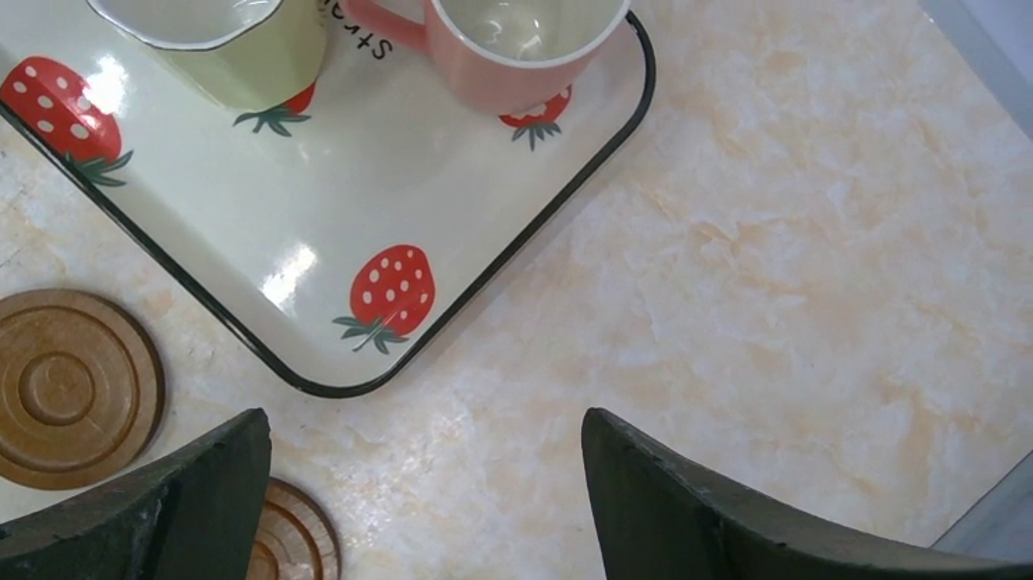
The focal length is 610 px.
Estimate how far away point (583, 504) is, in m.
0.35
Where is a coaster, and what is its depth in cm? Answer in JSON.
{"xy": [53, 389], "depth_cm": 32.5}
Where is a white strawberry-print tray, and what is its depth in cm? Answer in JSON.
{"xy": [332, 209], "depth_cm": 32.9}
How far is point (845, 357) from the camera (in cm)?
35.4
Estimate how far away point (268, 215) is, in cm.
32.8
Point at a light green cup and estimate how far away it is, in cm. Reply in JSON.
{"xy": [243, 45], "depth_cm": 21.8}
